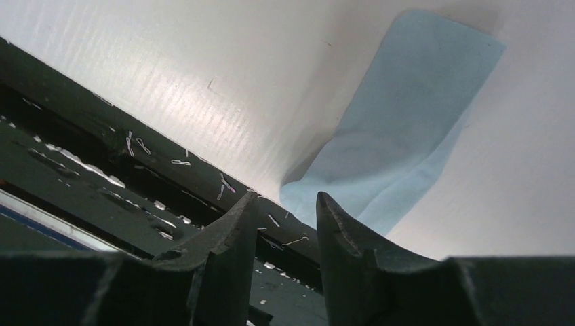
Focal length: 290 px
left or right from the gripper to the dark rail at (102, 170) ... Left.
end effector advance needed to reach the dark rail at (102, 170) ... 0.024 metres.
